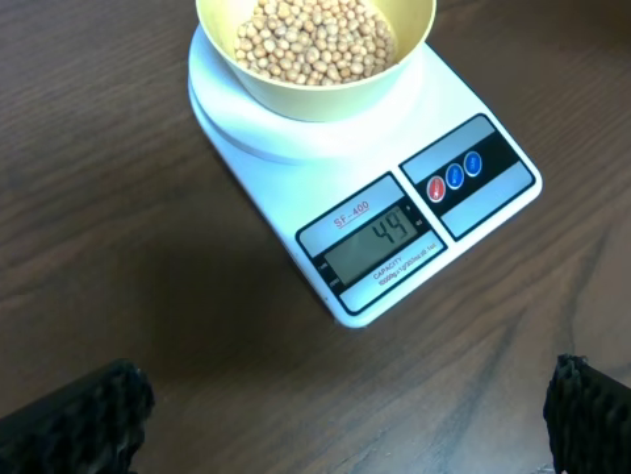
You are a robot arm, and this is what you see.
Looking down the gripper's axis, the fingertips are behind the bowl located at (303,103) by 0.146 meters.
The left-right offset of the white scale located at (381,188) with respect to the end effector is 0.018 meters to the right.
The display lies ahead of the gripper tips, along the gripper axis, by 0.145 meters.
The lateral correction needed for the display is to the right.
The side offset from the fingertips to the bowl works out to 0.023 meters to the left.
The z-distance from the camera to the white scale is 0.244 meters.
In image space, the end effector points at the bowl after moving up.
